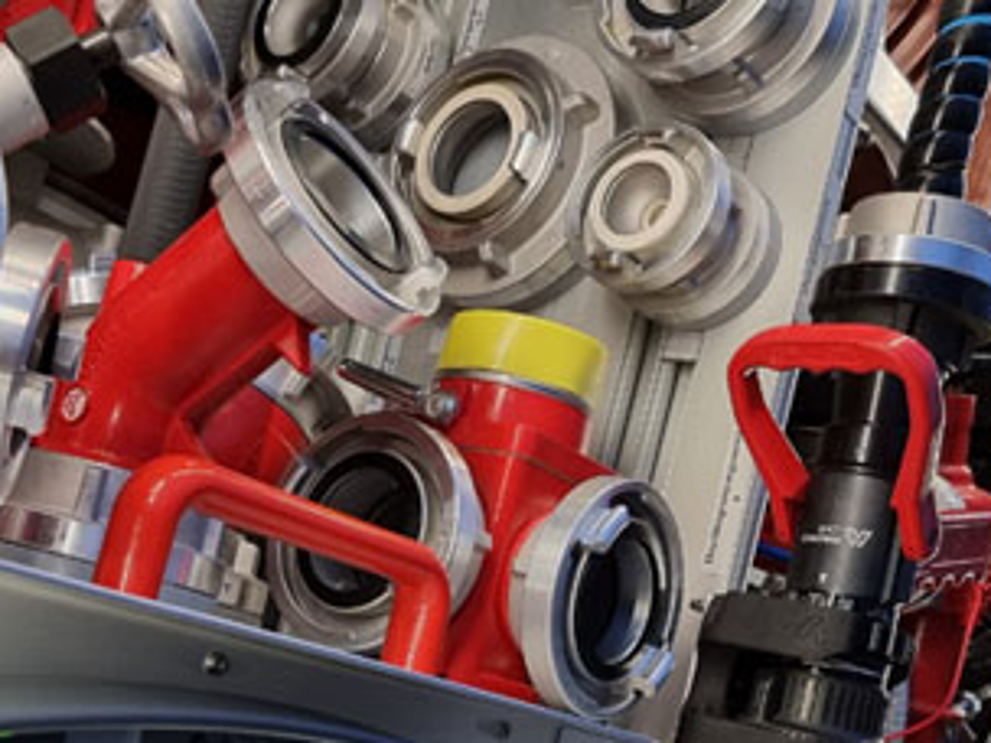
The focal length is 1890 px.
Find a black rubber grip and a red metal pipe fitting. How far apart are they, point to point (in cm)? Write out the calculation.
Black rubber grip: pixel (226, 24), depth ≈ 87.8 cm
Red metal pipe fitting: pixel (246, 285), depth ≈ 81.3 cm
Gap in the image plane ≈ 13.1 cm
Depth gap = 87.8 - 81.3 = 6.5 cm
Total distance = √(gap in the image plane² + depth gap²) = √(13.1² + 6.5²) = 14.6 cm
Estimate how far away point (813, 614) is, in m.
0.978
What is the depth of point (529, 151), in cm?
123.8
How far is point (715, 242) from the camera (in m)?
1.162
